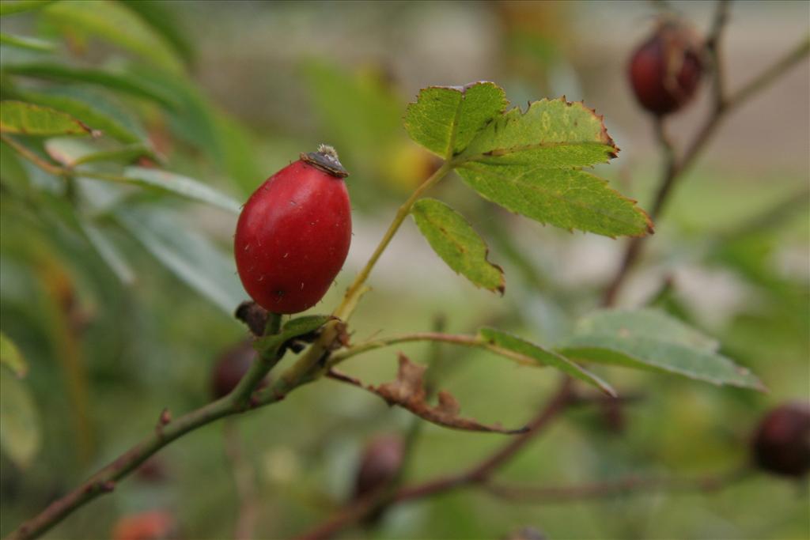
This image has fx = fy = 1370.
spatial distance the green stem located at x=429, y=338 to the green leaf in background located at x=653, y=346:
3 cm
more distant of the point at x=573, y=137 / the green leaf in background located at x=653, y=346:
the green leaf in background located at x=653, y=346
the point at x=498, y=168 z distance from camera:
18 cm
